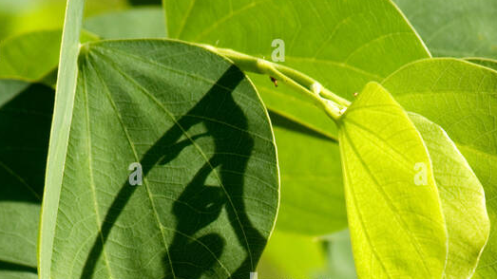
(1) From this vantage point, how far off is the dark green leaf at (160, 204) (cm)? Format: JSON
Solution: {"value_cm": 24.5}
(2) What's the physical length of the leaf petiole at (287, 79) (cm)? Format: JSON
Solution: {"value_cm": 2.4}
